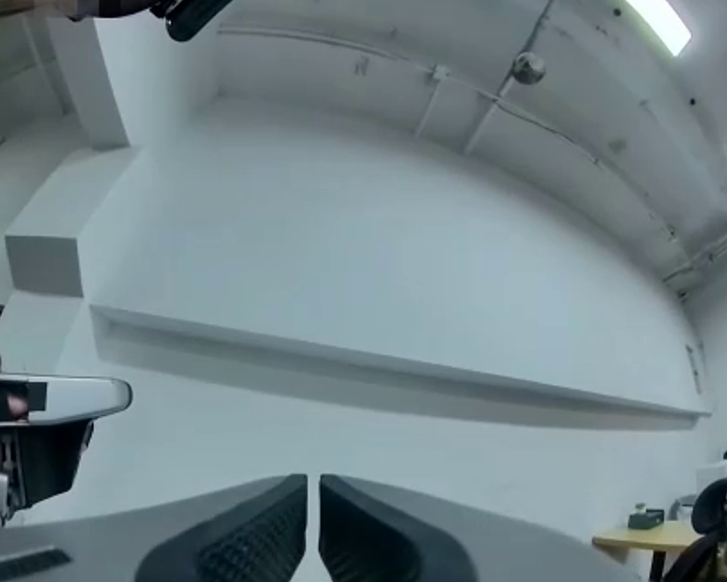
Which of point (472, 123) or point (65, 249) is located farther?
point (472, 123)

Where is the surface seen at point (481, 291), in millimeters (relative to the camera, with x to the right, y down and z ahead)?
(506, -9, 1162)

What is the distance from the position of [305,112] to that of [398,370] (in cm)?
164.2

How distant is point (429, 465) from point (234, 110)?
2.12m

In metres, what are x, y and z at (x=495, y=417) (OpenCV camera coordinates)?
(0.581, 0.511, 1.052)

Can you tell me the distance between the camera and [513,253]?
140.1 centimetres

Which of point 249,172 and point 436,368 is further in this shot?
point 249,172

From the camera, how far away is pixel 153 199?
0.94 metres

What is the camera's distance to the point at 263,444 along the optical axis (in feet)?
2.42

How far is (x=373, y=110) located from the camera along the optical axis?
1693mm

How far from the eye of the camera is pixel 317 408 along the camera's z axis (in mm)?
855

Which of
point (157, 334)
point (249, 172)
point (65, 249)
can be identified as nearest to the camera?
point (65, 249)

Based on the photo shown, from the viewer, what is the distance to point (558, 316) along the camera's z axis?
127.4 cm

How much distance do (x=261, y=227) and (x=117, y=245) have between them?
22.14 inches

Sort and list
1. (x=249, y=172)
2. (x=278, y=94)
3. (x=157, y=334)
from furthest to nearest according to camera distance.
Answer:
1. (x=278, y=94)
2. (x=249, y=172)
3. (x=157, y=334)

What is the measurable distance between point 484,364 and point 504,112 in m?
1.64

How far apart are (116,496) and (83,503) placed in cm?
13.8

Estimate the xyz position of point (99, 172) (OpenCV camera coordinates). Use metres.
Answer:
(-0.969, -0.514, 0.732)

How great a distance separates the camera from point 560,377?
1072 mm

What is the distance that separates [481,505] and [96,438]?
4.725 feet

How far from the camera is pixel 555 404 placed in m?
1.20

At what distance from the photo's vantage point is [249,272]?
34.48 inches
